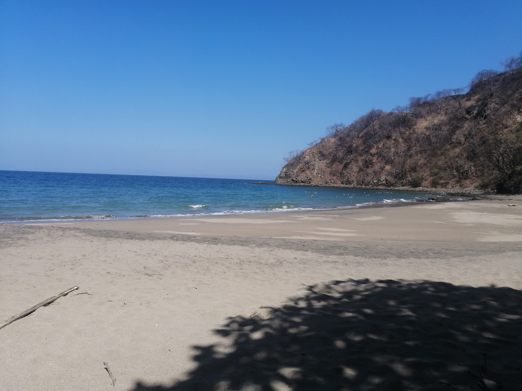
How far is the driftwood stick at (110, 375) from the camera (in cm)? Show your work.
Edges: (104, 361), (114, 385)
Physical span ~ 25.5 cm
Span in pixels = sqrt((114 - 104)**2 + (385 - 361)**2) = 26 px
Focal length ~ 310 px
Depth = focal length * physical span / span in pixels = 310 * 25.5 / 26 = 304.0 cm
